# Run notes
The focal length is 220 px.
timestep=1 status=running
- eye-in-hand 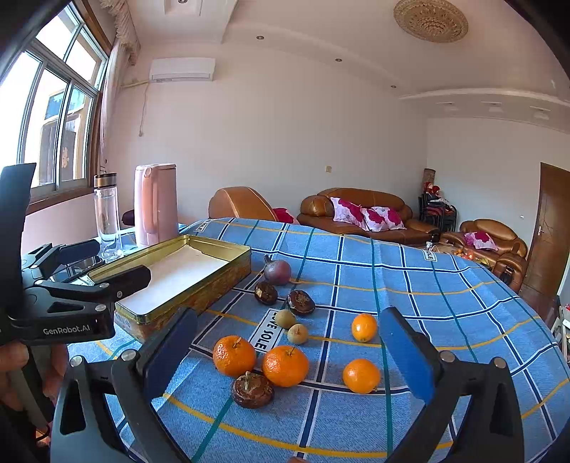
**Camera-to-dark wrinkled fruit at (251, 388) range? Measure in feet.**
0.5 feet

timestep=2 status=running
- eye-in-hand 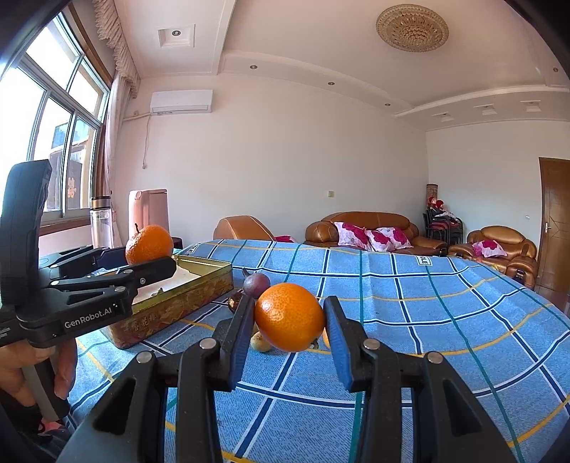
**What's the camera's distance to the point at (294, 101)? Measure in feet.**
8.7 feet

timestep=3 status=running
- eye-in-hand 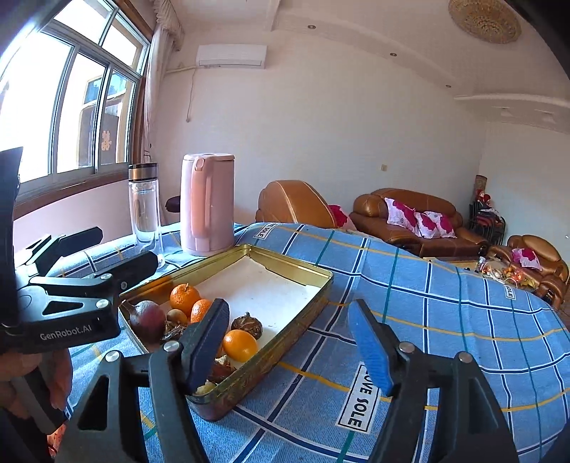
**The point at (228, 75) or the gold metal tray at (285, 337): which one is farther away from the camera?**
the point at (228, 75)

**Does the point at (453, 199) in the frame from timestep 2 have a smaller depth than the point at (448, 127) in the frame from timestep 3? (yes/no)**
no

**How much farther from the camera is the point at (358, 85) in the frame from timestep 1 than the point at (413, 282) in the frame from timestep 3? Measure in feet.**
7.6 feet

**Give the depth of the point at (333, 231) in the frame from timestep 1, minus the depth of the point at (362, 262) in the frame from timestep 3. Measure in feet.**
6.1 feet

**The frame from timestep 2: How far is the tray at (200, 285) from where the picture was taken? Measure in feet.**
1.1 feet

